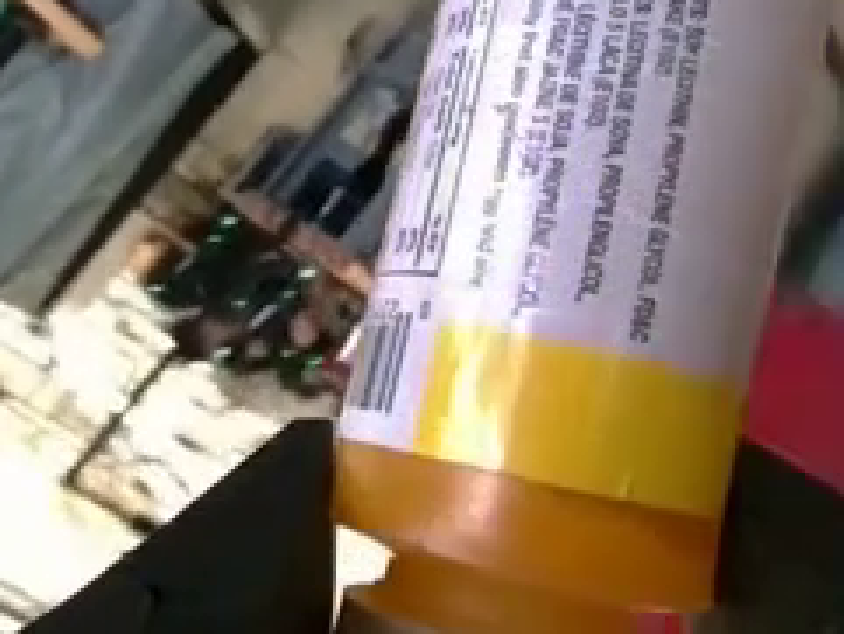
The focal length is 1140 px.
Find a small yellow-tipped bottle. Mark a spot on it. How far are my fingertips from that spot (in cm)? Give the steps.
Where the fingertips would meet: at (501, 472), depth ~ 11.0 cm
Small yellow-tipped bottle: at (632, 29), depth ~ 8.5 cm
Forward = object depth - fingertip depth = 8.5 - 11.0 = -2.5 cm
Right of the fingertips ~ 0.8 cm
Down from the fingertips ~ -3.7 cm
Total distance = sqrt(forward**2 + right**2 + down**2) = sqrt((-2.5)**2 + 0.8**2 + (-3.7)**2) = 4.5 cm
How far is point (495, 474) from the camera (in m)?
0.082
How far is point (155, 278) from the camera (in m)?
3.630
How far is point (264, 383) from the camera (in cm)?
357.6
